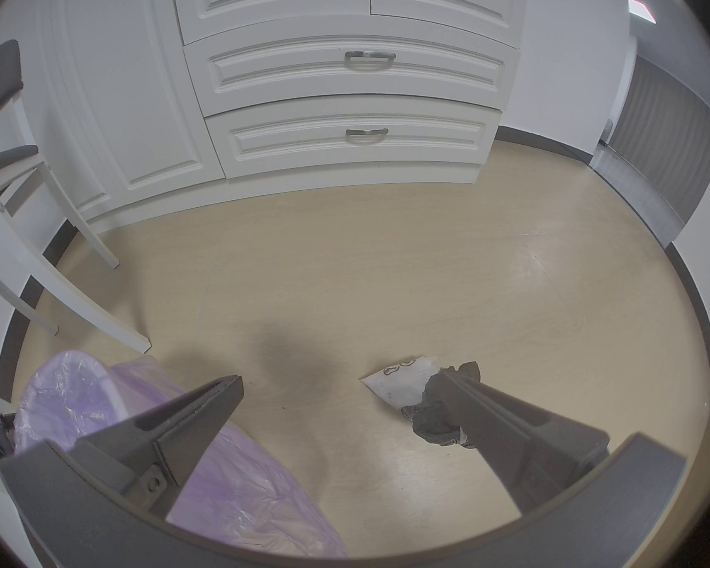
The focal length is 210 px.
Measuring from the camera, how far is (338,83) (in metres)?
0.358

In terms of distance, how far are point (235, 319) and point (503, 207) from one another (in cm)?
79.7

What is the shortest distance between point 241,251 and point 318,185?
303 mm

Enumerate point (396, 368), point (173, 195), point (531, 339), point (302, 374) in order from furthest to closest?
point (173, 195)
point (531, 339)
point (302, 374)
point (396, 368)

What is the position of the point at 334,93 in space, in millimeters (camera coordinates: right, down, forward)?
(-39, -425, 377)

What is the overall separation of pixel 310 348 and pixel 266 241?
11.10 inches

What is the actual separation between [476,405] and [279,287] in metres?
0.394

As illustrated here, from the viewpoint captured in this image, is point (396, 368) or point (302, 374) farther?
point (302, 374)

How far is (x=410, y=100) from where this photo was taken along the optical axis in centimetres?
41.1

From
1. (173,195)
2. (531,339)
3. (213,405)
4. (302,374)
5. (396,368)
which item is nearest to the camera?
(213,405)

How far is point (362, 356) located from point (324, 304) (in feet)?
0.380

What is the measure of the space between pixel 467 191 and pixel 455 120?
0.234 meters

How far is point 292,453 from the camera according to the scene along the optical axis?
0.254 metres

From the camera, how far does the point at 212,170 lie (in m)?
0.474

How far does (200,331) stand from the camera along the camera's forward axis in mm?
347

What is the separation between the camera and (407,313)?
1.264 feet

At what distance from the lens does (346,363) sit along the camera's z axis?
1.096ft

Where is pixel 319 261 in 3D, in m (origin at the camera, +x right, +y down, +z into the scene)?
(-0.075, -0.048, 0.449)

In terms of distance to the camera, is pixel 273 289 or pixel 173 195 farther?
pixel 173 195

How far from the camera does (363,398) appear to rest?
1.000ft

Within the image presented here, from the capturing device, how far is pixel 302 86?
0.350m

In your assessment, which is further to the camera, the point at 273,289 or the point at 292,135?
the point at 292,135

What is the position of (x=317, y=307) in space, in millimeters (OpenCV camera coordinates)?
(-69, 42, 389)
